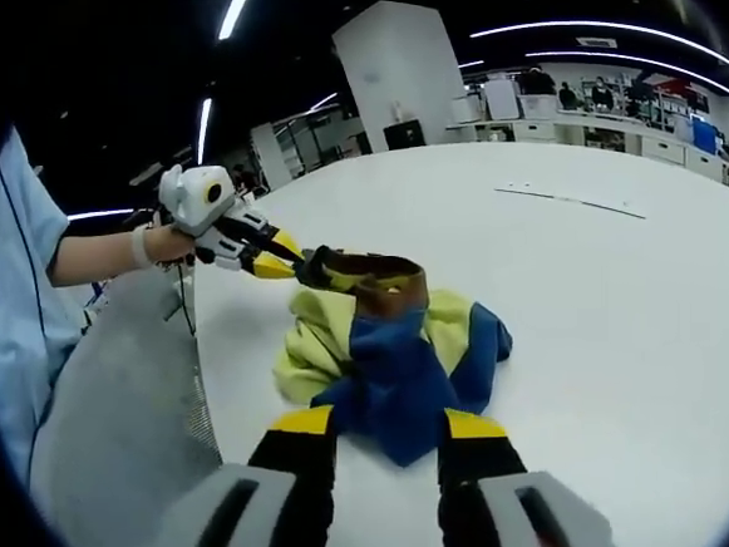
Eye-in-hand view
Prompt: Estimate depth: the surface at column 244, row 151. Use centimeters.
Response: About 489.3 cm

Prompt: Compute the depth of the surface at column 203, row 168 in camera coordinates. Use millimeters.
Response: About 255 mm

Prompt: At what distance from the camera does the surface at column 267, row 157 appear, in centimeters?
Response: About 517.0 cm

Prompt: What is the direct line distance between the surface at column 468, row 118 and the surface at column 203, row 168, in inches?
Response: About 97.8 in

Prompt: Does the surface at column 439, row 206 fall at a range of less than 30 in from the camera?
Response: Yes

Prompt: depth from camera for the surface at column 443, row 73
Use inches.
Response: About 90.3 in

